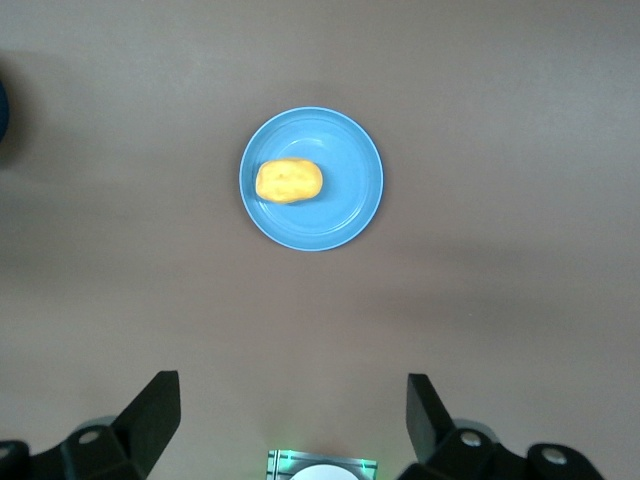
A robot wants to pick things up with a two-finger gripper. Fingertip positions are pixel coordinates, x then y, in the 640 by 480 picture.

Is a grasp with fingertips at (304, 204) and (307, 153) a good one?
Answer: Yes

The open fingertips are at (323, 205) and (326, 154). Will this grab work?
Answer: No

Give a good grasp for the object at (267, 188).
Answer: [[289, 150], [290, 207]]

